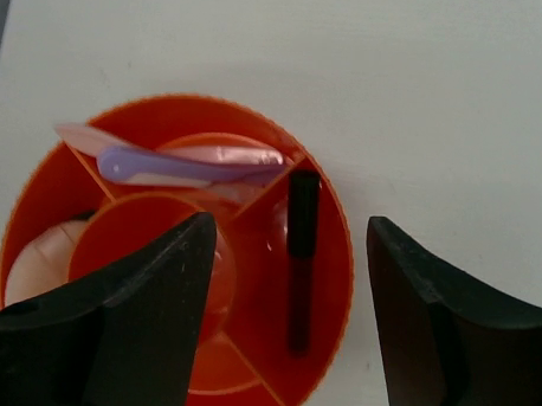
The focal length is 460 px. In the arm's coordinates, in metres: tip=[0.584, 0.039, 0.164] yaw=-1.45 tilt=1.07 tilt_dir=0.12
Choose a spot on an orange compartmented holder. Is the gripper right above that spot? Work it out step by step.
Orange compartmented holder: at (269, 382)
Spot straight below the gripper: (295, 233)
Error right in the image ≈ -0.010 m
Error up in the image ≈ -0.060 m
Image right, in the arm's axes = (cos(yaw), sin(yaw)) = (cos(-1.45), sin(-1.45)) = (0.121, -0.993)
Image up, in the arm's axes = (-sin(yaw), cos(yaw)) = (0.993, 0.121)
Move = error right * image right + error up * image up = -0.010 * (0.121, -0.993) + (-0.060) * (0.993, 0.121) = (-0.061, 0.003) m
New position = tip + move = (0.584, 0.039) + (-0.061, 0.003) = (0.523, 0.042) m
Length of the move = sqrt((-0.061)^2 + 0.003^2) = 0.061 m
Lined up (within 0.02 m)? 0.061 >= 0.02, so no
